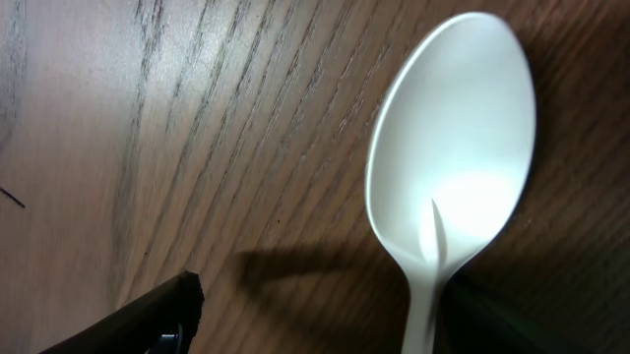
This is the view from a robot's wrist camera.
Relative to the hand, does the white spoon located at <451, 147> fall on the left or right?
Relative to the end effector, the white spoon located at <451, 147> falls on the right.
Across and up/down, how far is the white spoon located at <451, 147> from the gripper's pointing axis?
The alignment correction needed for the white spoon located at <451, 147> in the tool frame is 3.5 cm to the right and 4.3 cm up.
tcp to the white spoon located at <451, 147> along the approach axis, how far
The along-axis distance from the fingertips to the white spoon located at <451, 147> works out to 0.6 cm.
